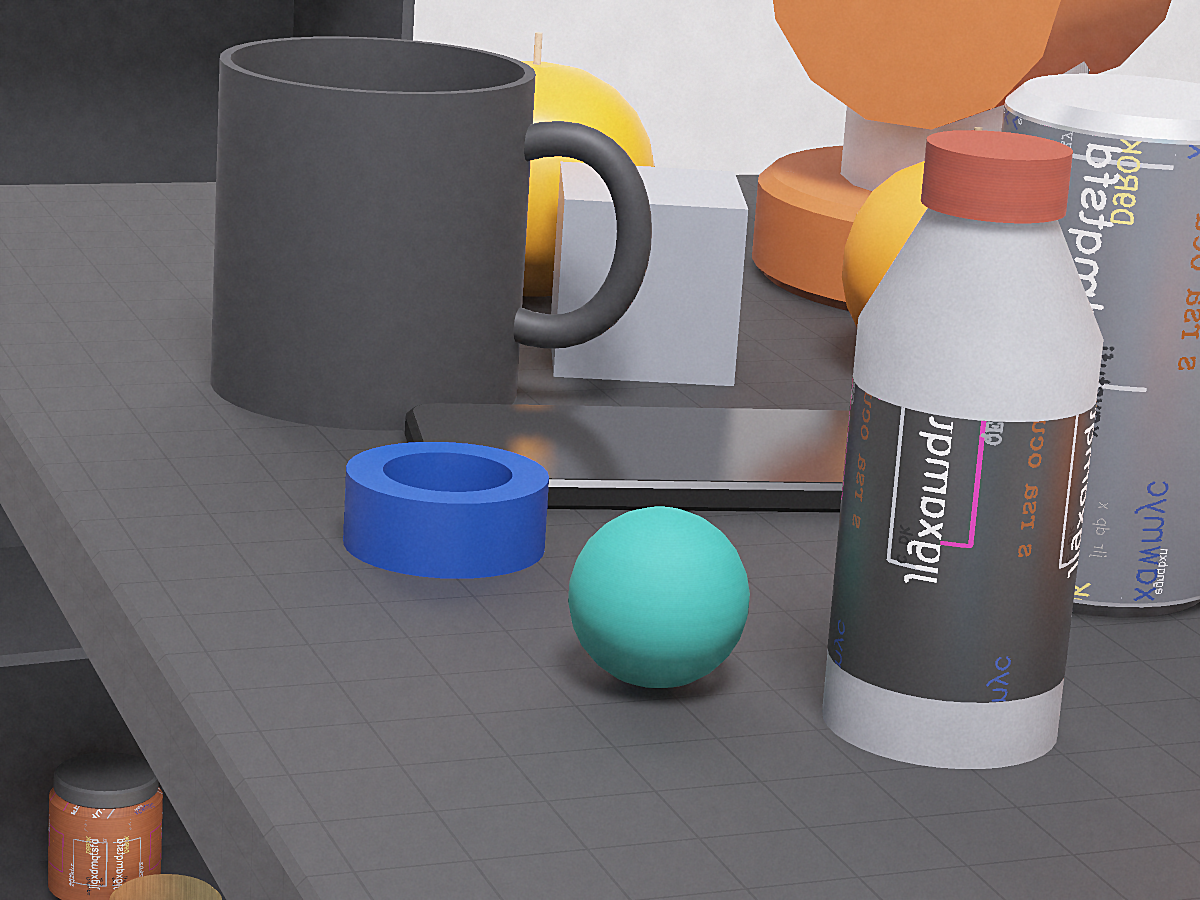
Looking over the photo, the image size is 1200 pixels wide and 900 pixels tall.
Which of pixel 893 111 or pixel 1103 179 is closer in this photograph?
pixel 1103 179

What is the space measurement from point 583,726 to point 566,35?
9.283 feet

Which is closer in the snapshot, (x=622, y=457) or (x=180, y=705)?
(x=180, y=705)

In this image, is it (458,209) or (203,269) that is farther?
(203,269)

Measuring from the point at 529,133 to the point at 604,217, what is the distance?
0.169 ft

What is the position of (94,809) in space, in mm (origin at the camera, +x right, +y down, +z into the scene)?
(-386, 275, 2334)

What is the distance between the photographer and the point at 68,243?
1.033 metres

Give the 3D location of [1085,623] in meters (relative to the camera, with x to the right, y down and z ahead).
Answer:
(0.116, 0.042, 0.733)

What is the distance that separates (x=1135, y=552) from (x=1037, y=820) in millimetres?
129

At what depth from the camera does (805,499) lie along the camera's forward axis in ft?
2.622

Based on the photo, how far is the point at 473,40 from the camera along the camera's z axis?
3.384m

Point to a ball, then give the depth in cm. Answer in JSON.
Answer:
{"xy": [658, 597], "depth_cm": 65.1}

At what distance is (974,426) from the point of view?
24.37 inches

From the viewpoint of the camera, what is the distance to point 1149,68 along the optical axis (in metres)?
3.779

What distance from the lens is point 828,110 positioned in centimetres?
360.2

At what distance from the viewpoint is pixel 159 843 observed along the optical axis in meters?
2.378

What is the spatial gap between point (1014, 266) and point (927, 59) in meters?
0.380

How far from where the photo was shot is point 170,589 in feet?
2.344

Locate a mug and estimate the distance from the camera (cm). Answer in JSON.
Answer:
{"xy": [390, 228], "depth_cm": 83.1}
